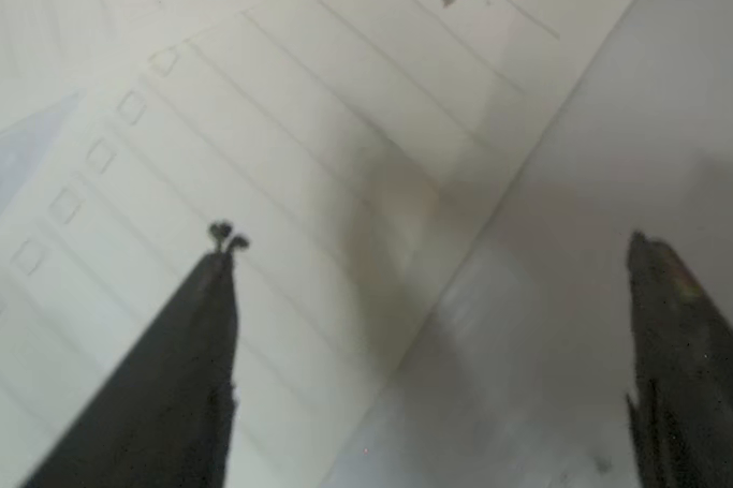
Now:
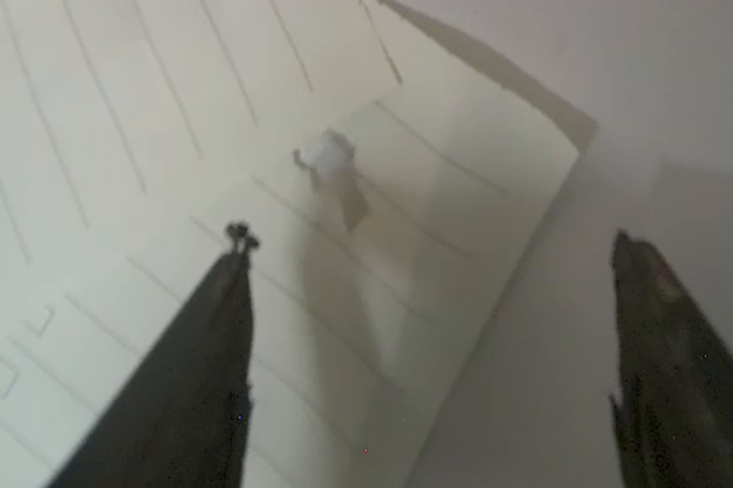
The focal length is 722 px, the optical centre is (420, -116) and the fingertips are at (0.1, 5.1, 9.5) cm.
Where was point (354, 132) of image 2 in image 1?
out of view
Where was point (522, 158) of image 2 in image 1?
out of view
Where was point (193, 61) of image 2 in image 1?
out of view
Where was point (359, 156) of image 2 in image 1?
out of view
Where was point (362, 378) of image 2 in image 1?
[451, 133]
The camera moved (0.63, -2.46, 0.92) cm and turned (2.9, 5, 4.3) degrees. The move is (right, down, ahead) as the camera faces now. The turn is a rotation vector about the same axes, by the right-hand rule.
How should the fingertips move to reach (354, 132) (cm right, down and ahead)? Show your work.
In image 1: out of view, so can't triangulate
Depth ≈ 11.4 cm
Right of the camera ≈ -1.0 cm
Down from the camera ≈ 3.7 cm
Offset = (right, down, depth) − fingertips = (-1.0, 3.7, 11.4) − (0.1, 5.1, 9.5) = (-1.1, -1.4, 1.9) cm
If I closed now, would that point be between the fingertips? no
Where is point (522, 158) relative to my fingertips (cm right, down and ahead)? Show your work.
In image 1: out of view, so can't triangulate
Depth ≈ 11.1 cm
Right of the camera ≈ 1.6 cm
Down from the camera ≈ 3.9 cm
Offset = (right, down, depth) − fingertips = (1.6, 3.9, 11.1) − (0.1, 5.1, 9.5) = (1.5, -1.2, 1.6) cm
If I closed now, would that point be between the fingertips? no
